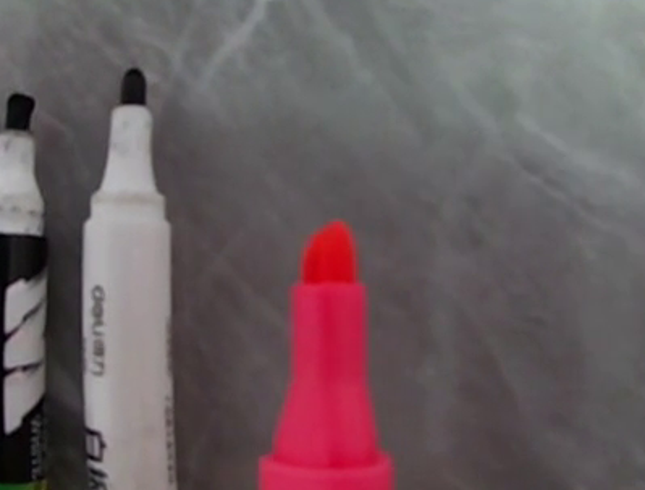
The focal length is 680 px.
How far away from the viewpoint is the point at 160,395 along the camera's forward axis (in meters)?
0.105

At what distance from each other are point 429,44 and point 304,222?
0.039 meters

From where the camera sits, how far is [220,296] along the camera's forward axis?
11.5 cm

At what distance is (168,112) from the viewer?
0.118m

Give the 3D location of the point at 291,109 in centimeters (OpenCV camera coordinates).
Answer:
(-0.5, -2.4, 11.7)

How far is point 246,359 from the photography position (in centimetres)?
11.4

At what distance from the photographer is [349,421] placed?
7.0 centimetres

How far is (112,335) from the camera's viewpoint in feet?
0.336

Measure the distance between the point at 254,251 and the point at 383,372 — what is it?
3.0 cm

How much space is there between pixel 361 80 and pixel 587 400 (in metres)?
0.069

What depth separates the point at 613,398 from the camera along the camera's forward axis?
0.364 ft

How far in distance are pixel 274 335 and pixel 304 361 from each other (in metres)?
0.043

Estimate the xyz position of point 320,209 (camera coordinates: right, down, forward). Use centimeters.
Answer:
(0.0, -0.6, 11.6)

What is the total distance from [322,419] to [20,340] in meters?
0.060

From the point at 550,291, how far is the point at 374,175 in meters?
0.037

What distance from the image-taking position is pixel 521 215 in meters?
0.114

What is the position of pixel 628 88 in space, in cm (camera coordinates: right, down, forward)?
(5.7, -2.9, 11.6)

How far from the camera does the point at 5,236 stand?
0.104m
